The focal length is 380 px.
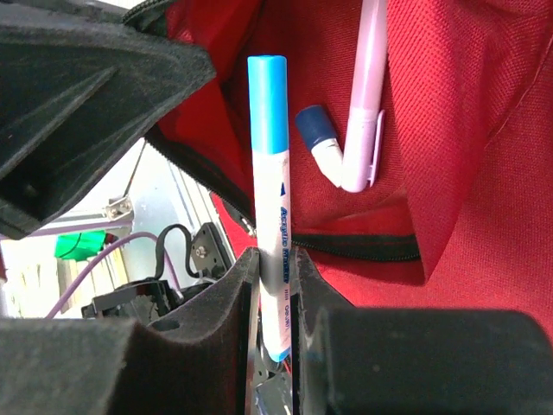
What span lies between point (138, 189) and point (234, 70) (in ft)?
1.444

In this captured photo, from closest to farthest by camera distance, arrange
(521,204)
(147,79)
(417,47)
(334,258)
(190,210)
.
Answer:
(417,47) → (147,79) → (521,204) → (334,258) → (190,210)

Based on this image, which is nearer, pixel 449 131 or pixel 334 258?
pixel 449 131

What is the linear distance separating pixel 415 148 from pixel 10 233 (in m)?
0.127

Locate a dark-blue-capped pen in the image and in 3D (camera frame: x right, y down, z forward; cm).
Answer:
(319, 138), at (2.6, -4.1, 22.5)

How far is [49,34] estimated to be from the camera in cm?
9.7

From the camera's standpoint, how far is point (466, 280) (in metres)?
0.171

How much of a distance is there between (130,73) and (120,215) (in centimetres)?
64.4

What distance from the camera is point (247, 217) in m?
0.199

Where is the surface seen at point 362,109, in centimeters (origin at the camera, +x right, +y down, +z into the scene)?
(4.3, -4.9, 18.7)

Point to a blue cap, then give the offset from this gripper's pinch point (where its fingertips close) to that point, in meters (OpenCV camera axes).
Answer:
[269, 108], offset (-0.002, -0.050, -0.030)

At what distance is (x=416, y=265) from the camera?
15.0 cm

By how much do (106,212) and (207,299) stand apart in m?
0.685

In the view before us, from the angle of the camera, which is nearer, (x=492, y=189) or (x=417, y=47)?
(x=417, y=47)

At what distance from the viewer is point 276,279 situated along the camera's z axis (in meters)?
0.143

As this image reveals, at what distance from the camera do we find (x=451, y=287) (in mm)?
177

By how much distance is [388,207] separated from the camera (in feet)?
0.626

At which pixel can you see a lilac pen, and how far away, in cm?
(365, 104), 18.6 cm

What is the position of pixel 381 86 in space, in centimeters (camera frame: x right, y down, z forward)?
(5.2, -6.0, 18.4)

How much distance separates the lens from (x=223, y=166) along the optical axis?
191mm
